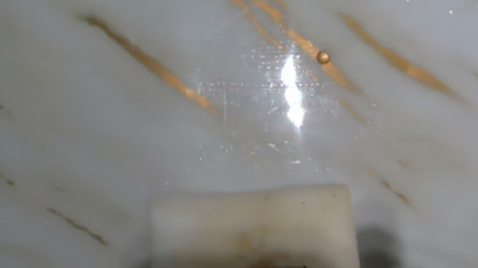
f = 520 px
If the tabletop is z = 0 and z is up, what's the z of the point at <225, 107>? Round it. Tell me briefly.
Relative to the tabletop, the height of the point at <225, 107> is 0 in.
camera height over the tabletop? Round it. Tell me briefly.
The camera is 11 in above the tabletop.
